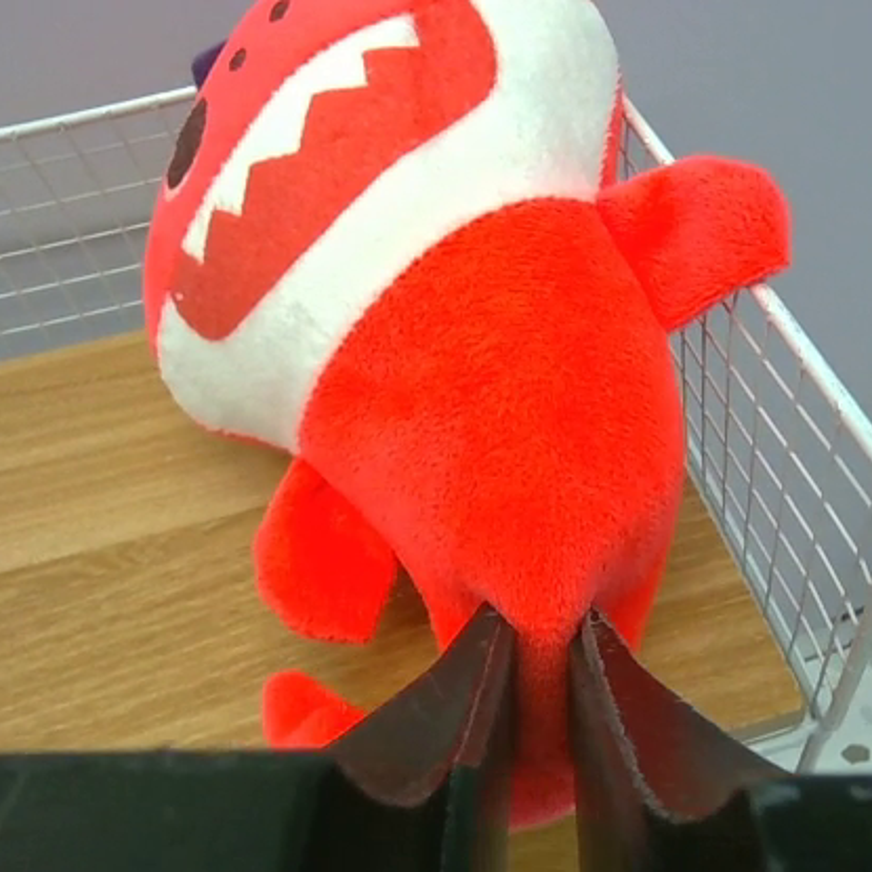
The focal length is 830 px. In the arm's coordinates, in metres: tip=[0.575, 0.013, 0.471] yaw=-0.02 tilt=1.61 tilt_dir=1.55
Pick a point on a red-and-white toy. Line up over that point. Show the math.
Red-and-white toy: at (467, 360)
Going straight down, the gripper lands at: (540, 616)
Gap right in the image: about -0.008 m
Gap up in the image: about 0.027 m
Image right, in the arm's axes = (cos(yaw), sin(yaw)) = (cos(-0.02), sin(-0.02)) = (1.000, -0.020)
Image up, in the arm's axes = (-sin(yaw), cos(yaw)) = (0.020, 1.000)
Move = gap right * image right + gap up * image up = -0.008 * (1.000, -0.020) + 0.027 * (0.020, 1.000) = (-0.007, 0.027) m
Target = tip + move = (0.575, 0.013) + (-0.007, 0.027) = (0.568, 0.040) m
Length of the move = sqrt((-0.007)^2 + 0.027^2) = 0.028 m
Lined up before the move (within 0.02 m)? 0.028 >= 0.02, so no
